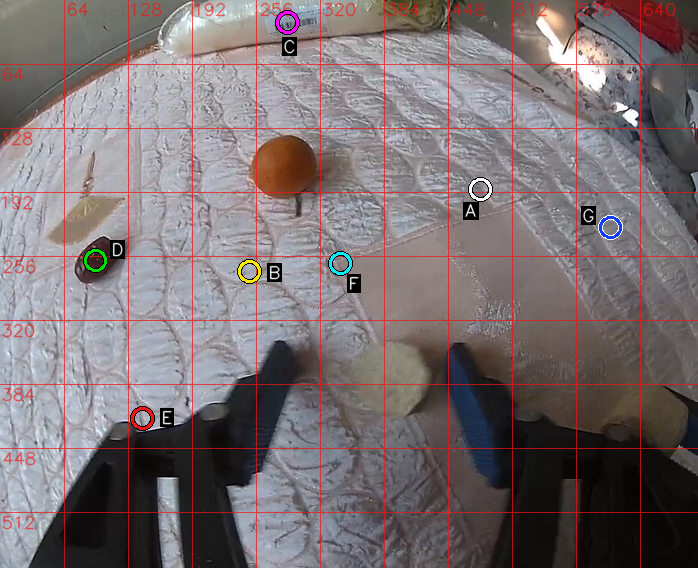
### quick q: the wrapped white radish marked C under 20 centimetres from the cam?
Nope.

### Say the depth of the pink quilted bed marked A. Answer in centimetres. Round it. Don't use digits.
Seventeen centimetres.

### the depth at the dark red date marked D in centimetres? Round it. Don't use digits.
Fourteen centimetres.

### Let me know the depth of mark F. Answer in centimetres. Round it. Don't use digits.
Fifteen centimetres.

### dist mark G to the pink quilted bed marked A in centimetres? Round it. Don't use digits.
Nine centimetres.

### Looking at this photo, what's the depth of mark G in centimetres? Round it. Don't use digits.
Fifteen centimetres.

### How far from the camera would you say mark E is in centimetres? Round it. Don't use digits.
Eleven centimetres.

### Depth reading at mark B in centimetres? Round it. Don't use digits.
Fifteen centimetres.

